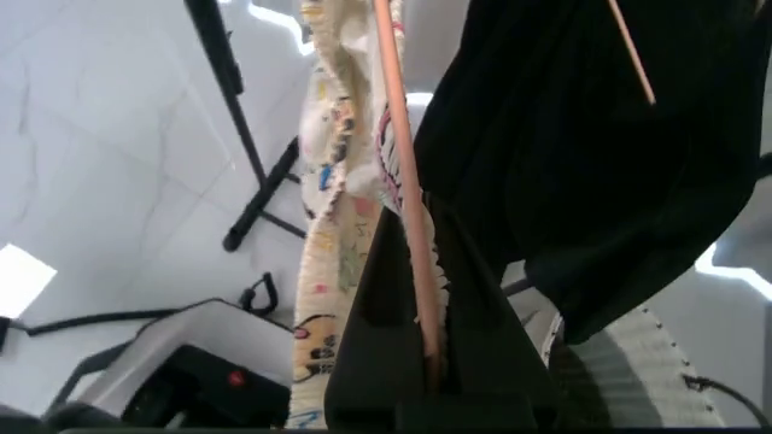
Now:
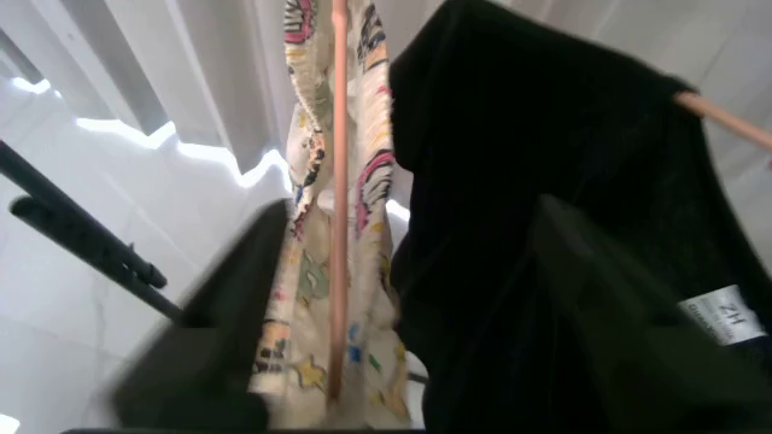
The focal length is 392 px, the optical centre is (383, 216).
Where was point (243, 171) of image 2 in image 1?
[304, 40]
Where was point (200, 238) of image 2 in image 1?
[259, 93]
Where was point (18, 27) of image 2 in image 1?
out of view
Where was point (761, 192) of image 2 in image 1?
out of view
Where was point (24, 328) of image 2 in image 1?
[102, 139]
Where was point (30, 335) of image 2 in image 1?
[107, 146]
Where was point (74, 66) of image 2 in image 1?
out of view
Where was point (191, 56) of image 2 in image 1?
out of view
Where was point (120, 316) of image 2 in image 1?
[182, 146]
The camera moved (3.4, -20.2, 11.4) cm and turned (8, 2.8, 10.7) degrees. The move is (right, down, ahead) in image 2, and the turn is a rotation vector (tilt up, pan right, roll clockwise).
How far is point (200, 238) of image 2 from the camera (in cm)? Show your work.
Match in image 1: (259, 93)
Lens distortion: small
With the camera's turn undone = (259, 93) rotated by (-8, -2.8, -10.7) degrees = (226, 175)
Disparity in y = 175 - 238 = -63 px
Pixels from centre = 175 - 216 = -41 px
Depth = (focal length · move down - pixels from centre · move ahead) / disparity = (392 · (-20.2) - (-41) · 11.4) / (-63) = (-7918.4 - (-467.4)) / (-63) = -7451 / (-63) = 118.3 cm
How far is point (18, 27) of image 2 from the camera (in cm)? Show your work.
Match in image 1: out of view, so can't triangulate
Estimated depth ≈ 100.2 cm
